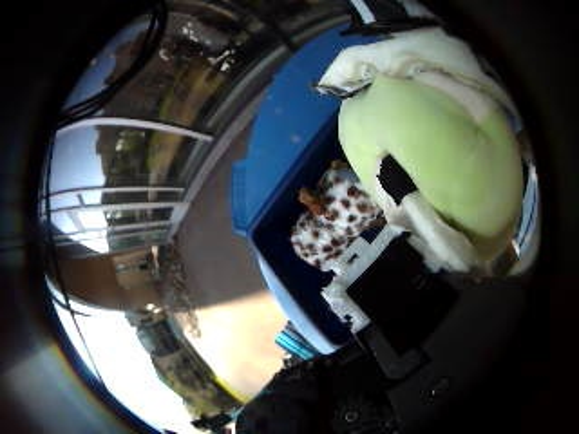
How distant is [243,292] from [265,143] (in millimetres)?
1880

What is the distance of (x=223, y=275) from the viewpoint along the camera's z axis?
1.858 meters

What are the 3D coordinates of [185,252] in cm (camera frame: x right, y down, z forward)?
(-252.0, 94.4, 279.6)

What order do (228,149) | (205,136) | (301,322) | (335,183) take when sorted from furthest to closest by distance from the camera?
(228,149) > (205,136) > (301,322) > (335,183)

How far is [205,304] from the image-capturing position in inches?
100.41

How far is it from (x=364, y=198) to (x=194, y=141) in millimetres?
2204

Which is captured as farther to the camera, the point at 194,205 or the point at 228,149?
the point at 194,205

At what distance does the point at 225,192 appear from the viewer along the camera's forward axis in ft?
5.398

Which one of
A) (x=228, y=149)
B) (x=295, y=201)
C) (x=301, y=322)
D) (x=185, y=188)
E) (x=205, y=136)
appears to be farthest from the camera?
(x=185, y=188)

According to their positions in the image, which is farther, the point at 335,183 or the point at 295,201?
the point at 295,201

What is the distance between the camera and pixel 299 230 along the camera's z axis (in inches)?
7.02

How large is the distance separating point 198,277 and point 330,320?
3.346 metres

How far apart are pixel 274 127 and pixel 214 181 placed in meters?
1.835

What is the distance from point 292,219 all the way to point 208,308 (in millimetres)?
3596

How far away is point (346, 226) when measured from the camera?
0.150 metres

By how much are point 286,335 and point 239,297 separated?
5.485 ft

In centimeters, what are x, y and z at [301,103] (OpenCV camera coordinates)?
(2.5, -22.8, 23.9)

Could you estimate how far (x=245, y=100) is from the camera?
108.7cm

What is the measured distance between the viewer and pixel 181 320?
9.407 ft

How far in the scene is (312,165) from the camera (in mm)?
163

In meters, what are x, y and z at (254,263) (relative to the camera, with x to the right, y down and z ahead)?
(-0.386, 0.550, 1.456)

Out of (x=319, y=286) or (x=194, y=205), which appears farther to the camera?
(x=194, y=205)

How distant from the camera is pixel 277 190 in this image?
174 millimetres
